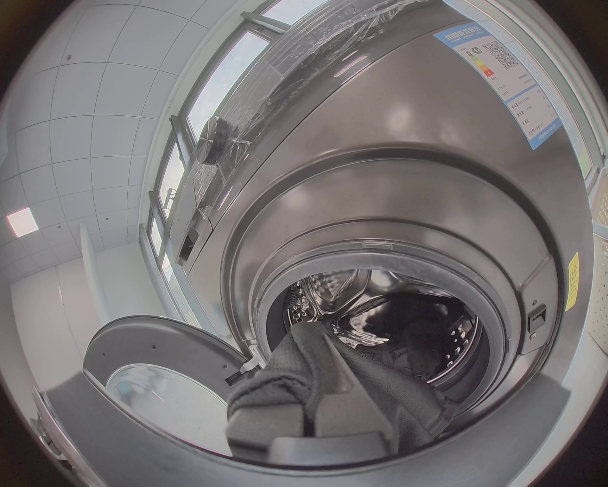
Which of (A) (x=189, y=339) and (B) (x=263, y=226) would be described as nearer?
(B) (x=263, y=226)

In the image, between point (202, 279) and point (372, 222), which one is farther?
point (202, 279)

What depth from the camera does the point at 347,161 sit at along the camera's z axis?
0.114 meters

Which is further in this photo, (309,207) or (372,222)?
(309,207)

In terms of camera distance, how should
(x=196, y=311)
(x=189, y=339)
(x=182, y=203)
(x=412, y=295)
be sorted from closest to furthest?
(x=189, y=339), (x=182, y=203), (x=412, y=295), (x=196, y=311)

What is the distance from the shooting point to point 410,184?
3.92 inches

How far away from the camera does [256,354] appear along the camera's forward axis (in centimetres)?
26.3

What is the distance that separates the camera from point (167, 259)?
7.358 ft

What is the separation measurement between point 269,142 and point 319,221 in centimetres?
8.6

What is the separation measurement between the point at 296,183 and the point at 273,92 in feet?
0.287

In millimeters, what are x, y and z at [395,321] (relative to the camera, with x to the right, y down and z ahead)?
(269, 229, 423)

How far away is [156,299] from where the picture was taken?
2.361 m

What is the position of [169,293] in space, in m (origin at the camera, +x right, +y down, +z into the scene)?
(-2.538, 0.940, 2.484)

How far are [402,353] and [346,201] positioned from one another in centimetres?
38.4

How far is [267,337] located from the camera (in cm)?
22.5

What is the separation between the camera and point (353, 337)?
1.604 ft

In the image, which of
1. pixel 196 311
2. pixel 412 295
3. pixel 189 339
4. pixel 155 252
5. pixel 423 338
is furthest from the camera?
pixel 155 252

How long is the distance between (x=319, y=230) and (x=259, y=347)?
23.9cm

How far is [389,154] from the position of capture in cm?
9.8

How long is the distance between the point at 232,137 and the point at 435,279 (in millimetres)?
227

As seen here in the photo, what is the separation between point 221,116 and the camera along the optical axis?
0.527ft

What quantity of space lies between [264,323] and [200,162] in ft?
0.746

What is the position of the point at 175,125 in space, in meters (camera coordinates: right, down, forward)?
(-1.650, -1.513, 1.474)
